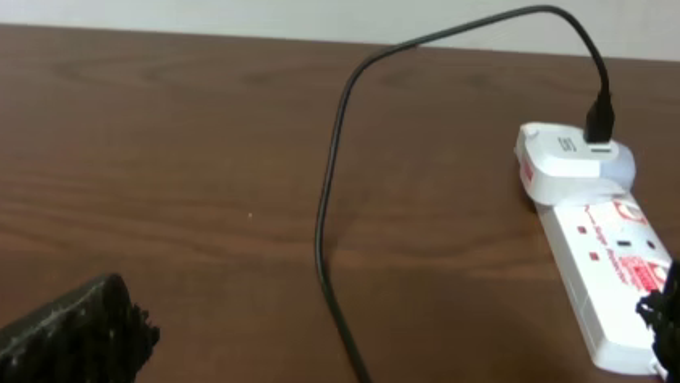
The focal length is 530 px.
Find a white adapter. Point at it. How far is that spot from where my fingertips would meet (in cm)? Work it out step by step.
Where the fingertips would meet: at (383, 317), depth ≈ 9.5 cm
White adapter: at (612, 259), depth ≈ 29.9 cm
Forward = object depth - fingertip depth = 29.9 - 9.5 = 20.4 cm
Right of the fingertips ≈ 13.1 cm
Down from the fingertips ≈ 4.2 cm
Total distance = sqrt(forward^2 + right^2 + down^2) = sqrt(20.4^2 + 13.1^2 + 4.2^2) = 24.6 cm
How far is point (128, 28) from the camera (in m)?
0.614
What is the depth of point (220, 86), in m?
0.499
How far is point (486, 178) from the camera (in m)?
0.392
